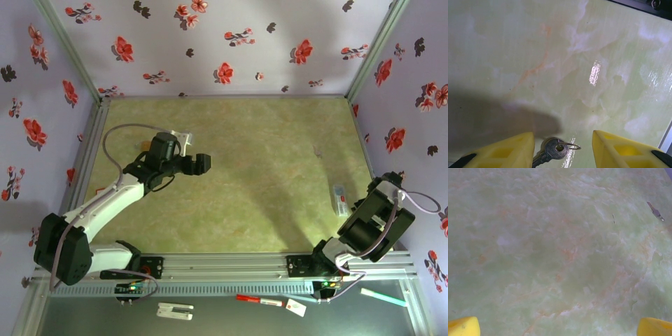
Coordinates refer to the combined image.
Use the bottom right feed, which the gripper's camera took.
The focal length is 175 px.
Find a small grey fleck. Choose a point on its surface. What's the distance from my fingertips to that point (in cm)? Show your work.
Where the fingertips would meet: at (557, 315), depth ≈ 9.5 cm
Small grey fleck: at (655, 210), depth ≈ 48.9 cm
Forward = object depth − fingertip depth = 48.9 − 9.5 = 39.4 cm
Right of the fingertips ≈ 27.9 cm
Down from the fingertips ≈ -16.9 cm
Total distance = √(forward² + right² + down²) = √(39.4² + 27.9² + (-16.9)²) = 51.2 cm
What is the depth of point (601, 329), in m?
0.291
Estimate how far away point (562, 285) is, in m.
0.290
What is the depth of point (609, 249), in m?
0.363
